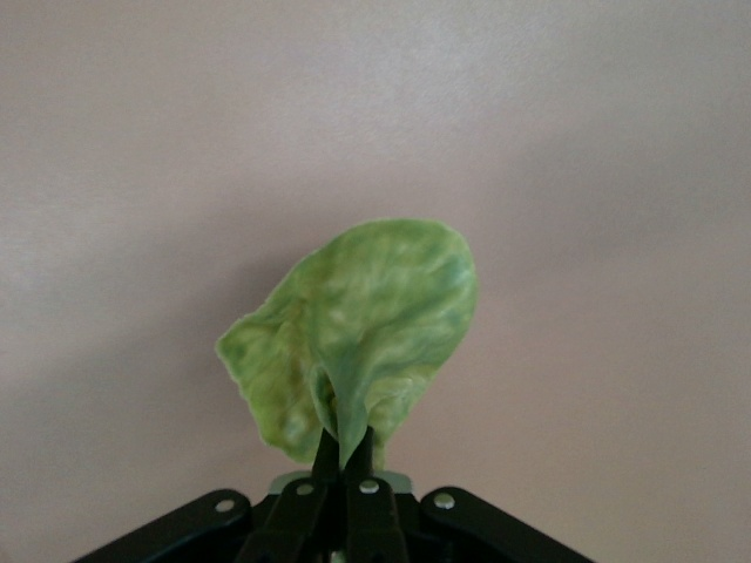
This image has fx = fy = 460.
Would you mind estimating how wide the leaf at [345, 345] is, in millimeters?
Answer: approximately 60 mm
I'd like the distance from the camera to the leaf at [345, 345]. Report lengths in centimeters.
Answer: approximately 14.9 cm
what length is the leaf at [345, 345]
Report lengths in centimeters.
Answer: approximately 9.0 cm
